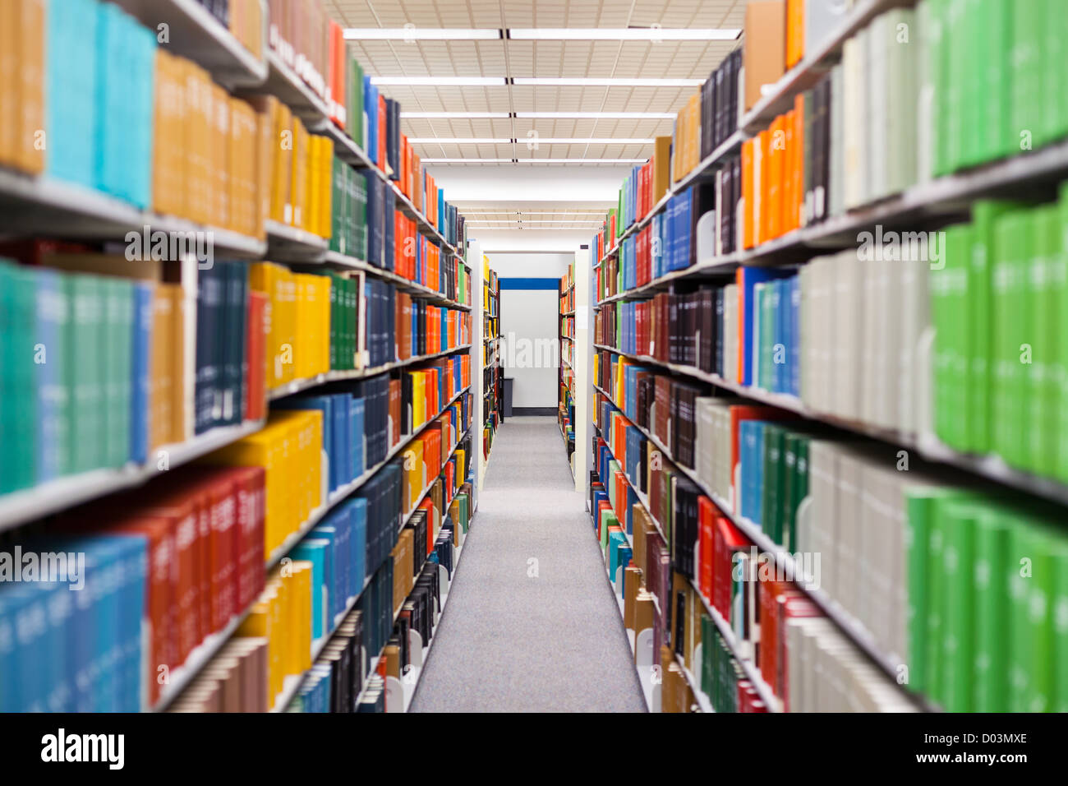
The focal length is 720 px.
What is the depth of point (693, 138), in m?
2.83
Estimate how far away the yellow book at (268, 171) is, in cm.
160.5
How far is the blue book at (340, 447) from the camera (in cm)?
233.4
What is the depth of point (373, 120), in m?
2.81
